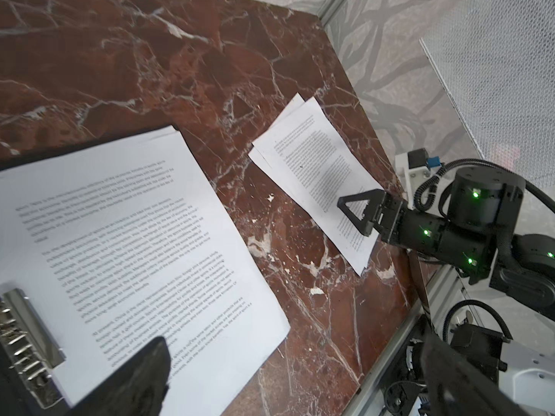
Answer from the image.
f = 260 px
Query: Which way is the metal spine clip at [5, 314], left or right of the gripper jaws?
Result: With respect to the fingers, the metal spine clip at [5, 314] is located on the left.
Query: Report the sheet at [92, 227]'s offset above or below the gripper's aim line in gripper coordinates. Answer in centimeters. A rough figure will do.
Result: For the arm to point straight at the sheet at [92, 227], its up/down shift in the gripper's frame is 5 centimeters down.
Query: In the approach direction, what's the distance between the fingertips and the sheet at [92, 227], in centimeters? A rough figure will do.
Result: Along the gripper's pointing direction, the sheet at [92, 227] lies ahead of the fingertips by 17 centimeters.
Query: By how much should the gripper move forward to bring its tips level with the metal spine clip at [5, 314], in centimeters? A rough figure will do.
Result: Looking down the gripper's axis, the fingertips are behind the metal spine clip at [5, 314] by 9 centimeters.
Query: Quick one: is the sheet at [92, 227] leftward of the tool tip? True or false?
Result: True.
